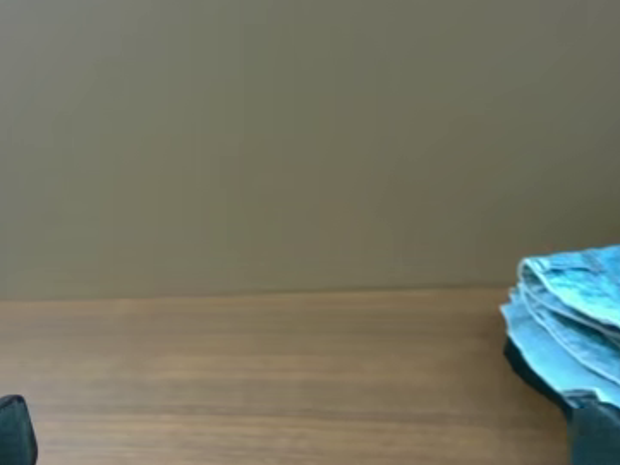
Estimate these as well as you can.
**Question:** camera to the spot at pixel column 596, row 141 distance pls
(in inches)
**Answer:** About 21.3 in.

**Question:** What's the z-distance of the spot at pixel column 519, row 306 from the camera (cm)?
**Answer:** 46.7 cm from the camera.

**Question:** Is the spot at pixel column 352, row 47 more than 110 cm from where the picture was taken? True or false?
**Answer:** false

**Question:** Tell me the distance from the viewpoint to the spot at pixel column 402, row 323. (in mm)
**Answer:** The depth is 573 mm.

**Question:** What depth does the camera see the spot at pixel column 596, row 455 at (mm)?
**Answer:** It's about 88 mm away.

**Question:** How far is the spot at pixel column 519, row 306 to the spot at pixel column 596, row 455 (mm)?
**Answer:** Close to 402 mm.

